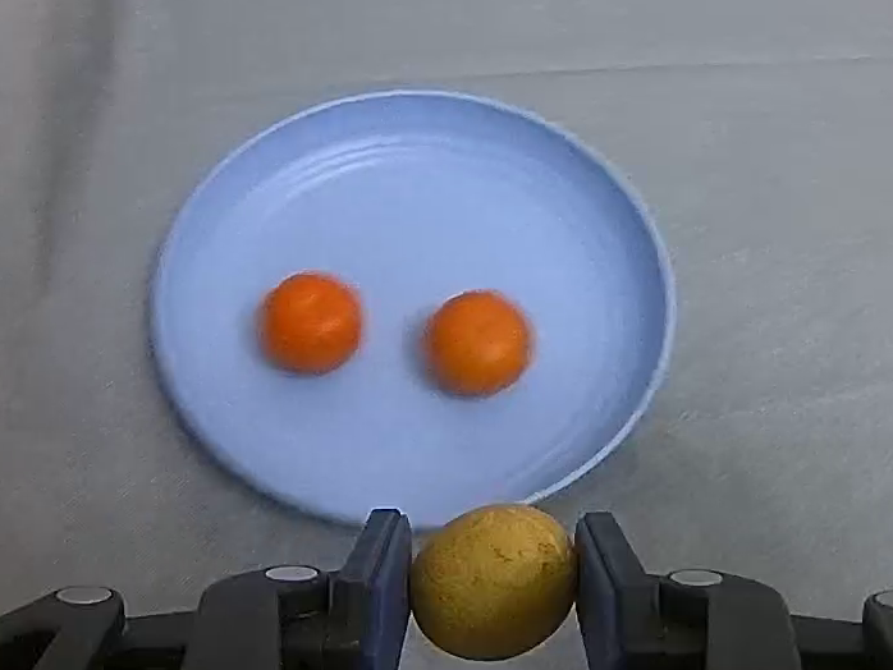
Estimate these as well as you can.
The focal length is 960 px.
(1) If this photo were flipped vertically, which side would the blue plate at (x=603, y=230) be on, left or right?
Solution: right
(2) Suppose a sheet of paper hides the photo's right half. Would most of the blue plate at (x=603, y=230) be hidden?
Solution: yes
